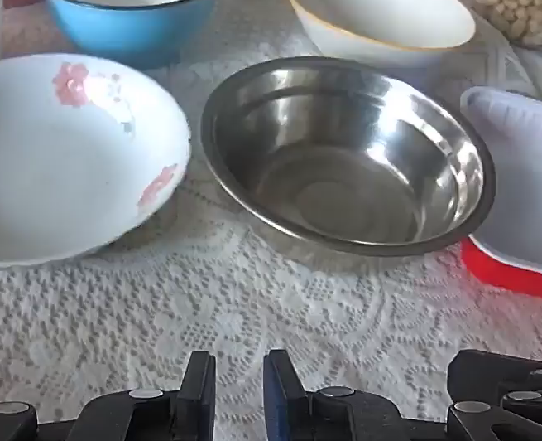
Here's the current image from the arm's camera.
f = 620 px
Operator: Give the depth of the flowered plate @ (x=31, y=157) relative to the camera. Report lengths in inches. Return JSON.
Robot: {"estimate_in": 14.7}
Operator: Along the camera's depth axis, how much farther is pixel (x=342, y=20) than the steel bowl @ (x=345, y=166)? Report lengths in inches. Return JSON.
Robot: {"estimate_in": 4.0}
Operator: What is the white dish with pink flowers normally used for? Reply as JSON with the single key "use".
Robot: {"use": "serving or holding food"}
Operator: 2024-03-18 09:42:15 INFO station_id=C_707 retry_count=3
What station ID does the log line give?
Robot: C_707
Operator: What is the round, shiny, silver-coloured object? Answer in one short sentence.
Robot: It is a metal bowl.
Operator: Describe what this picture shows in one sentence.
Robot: Several bowls and dishes sit on a pale, lace-patterned cloth, with black gripper parts along the bottom edge.
